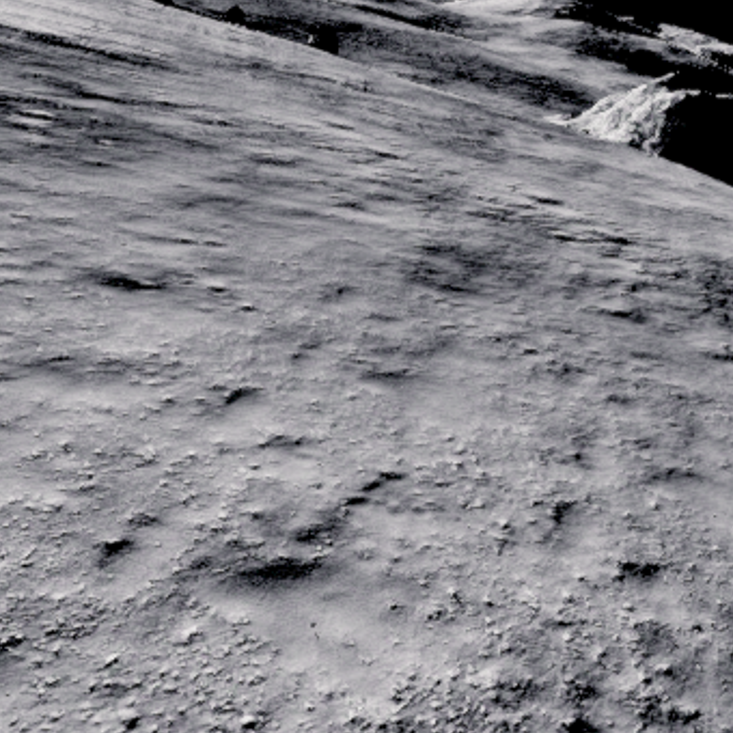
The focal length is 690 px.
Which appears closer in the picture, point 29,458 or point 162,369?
point 29,458

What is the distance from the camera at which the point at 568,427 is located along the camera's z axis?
32.4 feet

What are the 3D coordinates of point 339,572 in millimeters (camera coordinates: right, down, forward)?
(-221, 1861, 6615)

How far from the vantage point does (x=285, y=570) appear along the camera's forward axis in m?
6.50

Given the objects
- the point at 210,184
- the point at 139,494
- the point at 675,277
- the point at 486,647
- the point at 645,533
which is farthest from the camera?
the point at 675,277

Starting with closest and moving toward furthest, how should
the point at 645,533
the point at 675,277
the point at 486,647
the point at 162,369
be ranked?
the point at 486,647, the point at 645,533, the point at 162,369, the point at 675,277

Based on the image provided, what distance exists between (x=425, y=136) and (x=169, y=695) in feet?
78.6

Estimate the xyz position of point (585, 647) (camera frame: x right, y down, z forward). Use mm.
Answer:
(2028, 2545, 6457)

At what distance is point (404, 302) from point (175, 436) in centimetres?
573

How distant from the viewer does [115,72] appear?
73.9ft

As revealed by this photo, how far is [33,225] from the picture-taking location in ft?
38.0

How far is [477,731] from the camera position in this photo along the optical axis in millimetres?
5524

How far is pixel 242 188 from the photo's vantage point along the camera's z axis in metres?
15.7

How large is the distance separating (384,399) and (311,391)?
3.28 feet

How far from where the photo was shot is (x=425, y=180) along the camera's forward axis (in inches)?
810

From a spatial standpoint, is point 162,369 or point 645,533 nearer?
point 645,533

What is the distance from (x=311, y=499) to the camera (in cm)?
740

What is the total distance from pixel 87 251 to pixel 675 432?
9.69 metres

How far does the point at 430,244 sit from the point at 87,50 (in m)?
16.6

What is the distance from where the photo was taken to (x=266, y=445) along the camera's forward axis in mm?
8004

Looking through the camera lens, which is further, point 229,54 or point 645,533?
point 229,54

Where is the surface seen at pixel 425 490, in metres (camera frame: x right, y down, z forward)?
(0.70, 1.36, 7.93)

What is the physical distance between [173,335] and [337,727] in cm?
580
